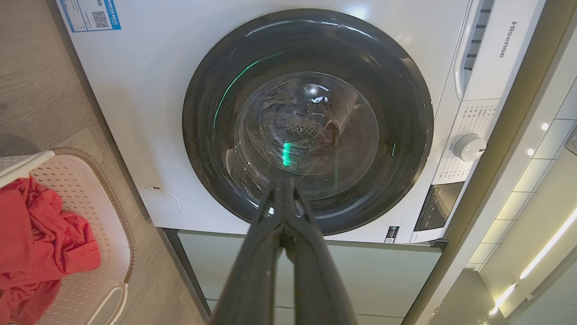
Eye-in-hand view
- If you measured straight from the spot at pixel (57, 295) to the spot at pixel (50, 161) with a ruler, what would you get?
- 237 mm
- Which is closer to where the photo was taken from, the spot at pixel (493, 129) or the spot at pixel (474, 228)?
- the spot at pixel (493, 129)
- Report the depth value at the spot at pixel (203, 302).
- 1050 mm
